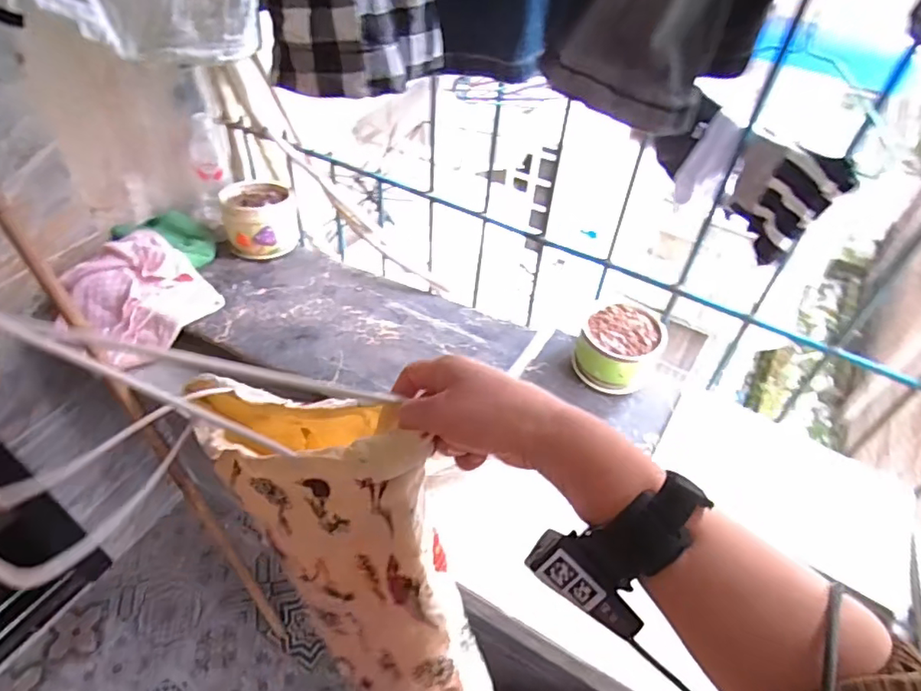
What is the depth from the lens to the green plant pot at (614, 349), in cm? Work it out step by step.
Edges: (639, 305), (596, 390)
Real size across the view ~ 15.6 cm
Size in pixels = sqrt((639 - 596)**2 + (390 - 305)**2) = 95 px
Focal length ~ 560 px
Distance from the camera = focal length * real size / size in pixels = 560 * 15.6 / 95 = 92.0 cm
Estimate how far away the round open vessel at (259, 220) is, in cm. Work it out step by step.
Edges: (221, 219), (298, 219)
Real size across the view ~ 15.8 cm
Size in pixels = 298 - 221 = 77 px
Distance from the camera = focal length * real size / size in pixels = 560 * 15.8 / 77 = 114.9 cm
